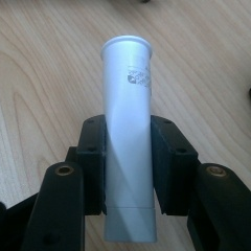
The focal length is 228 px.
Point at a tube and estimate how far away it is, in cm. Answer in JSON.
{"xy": [127, 141], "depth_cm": 9.0}
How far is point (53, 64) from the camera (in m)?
0.17
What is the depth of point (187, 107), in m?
0.16
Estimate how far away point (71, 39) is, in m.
0.18
